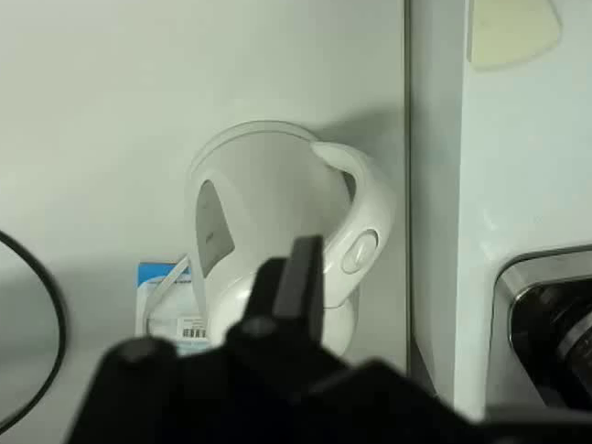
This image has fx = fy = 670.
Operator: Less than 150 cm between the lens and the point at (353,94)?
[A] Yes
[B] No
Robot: [A] Yes
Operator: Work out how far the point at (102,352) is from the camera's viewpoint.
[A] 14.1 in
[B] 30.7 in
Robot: [B] 30.7 in
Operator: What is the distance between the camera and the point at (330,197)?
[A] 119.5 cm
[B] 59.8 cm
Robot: [B] 59.8 cm
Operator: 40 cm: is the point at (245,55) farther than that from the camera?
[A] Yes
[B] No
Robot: [A] Yes
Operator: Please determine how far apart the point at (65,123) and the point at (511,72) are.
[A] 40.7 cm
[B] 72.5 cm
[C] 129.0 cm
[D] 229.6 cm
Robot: [A] 40.7 cm
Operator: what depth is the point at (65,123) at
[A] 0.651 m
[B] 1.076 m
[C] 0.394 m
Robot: [A] 0.651 m
